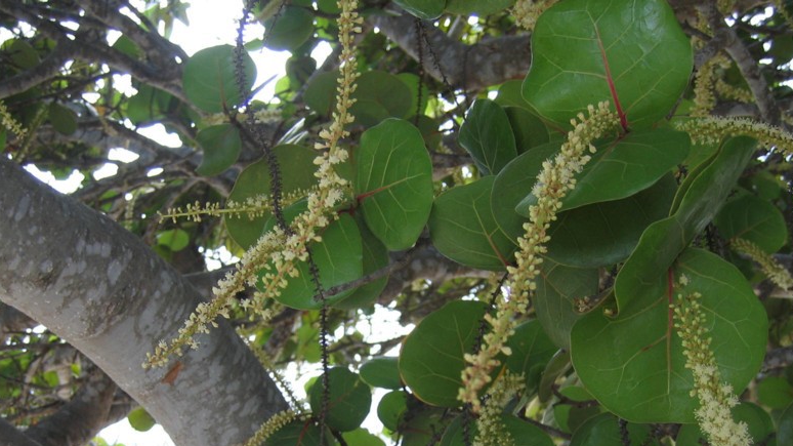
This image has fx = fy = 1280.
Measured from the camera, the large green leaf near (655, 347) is 30 inches away.
